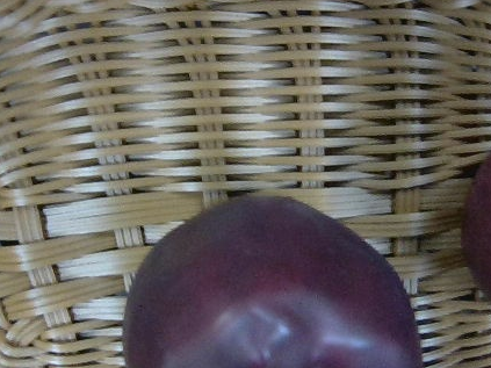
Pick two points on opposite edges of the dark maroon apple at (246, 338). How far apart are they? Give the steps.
Actual size ≈ 7.2 cm
Edge pixels: (124, 338), (418, 338)
Size in the image = 418 − 124 = 294 px
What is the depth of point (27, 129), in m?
0.18
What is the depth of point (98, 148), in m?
0.18
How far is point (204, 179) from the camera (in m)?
0.18
